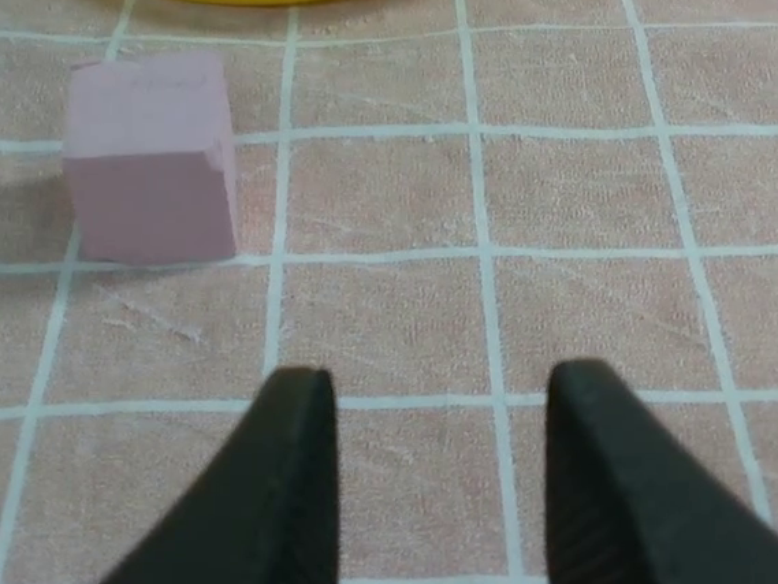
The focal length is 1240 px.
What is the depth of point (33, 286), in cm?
28.3
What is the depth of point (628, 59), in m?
0.34
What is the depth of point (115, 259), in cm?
28.6
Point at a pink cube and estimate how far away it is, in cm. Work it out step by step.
Pixel: (151, 115)
Edge pixels: (140, 59), (158, 264)
Size in the image = √((158 − 140)² + (264 − 59)²) = 206 px
Physical size ≈ 4.7 cm
Distance from the camera = focal length × physical size ÷ size in the image = 1240 × 4.7 ÷ 206 = 28.3 cm
